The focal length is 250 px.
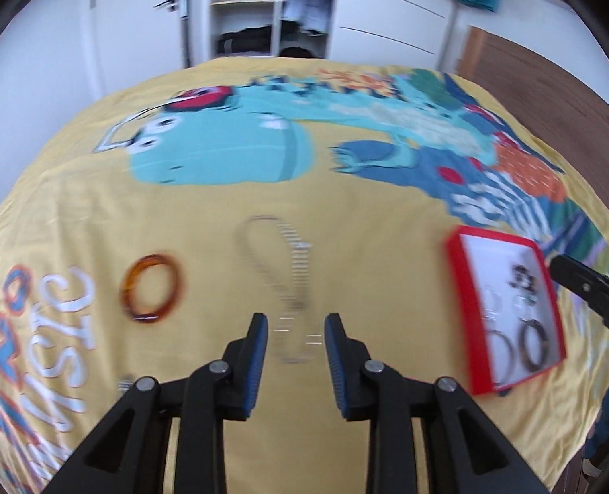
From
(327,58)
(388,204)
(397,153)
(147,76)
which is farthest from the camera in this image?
(147,76)

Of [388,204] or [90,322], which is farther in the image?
[388,204]

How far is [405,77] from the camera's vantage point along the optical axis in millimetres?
774

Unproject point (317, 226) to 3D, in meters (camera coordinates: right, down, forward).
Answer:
(0.016, -0.023, 0.284)

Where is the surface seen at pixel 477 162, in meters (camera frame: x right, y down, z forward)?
(0.418, -0.207, 0.461)

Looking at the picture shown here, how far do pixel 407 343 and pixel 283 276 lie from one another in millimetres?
141

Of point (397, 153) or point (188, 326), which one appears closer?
point (188, 326)

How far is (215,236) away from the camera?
26.0 centimetres

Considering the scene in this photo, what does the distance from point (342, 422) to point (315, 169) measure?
0.319m

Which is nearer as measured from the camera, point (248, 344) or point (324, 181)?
point (248, 344)

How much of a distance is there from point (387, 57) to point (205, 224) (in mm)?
1492

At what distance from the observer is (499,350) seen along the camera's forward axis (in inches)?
8.30

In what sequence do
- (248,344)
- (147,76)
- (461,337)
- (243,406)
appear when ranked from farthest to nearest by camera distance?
(147,76) → (461,337) → (248,344) → (243,406)

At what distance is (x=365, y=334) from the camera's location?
0.709 feet

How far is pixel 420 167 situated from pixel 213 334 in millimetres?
415

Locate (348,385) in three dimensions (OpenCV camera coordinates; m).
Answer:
(0.015, 0.045, 0.071)

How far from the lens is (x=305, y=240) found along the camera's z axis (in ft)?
0.891

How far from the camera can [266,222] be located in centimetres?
27.9

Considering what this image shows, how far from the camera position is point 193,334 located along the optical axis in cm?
19.8

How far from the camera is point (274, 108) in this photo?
475 mm

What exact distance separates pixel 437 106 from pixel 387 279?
78.5 cm

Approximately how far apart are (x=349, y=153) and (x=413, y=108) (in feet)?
1.338

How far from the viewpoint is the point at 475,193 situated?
375 mm
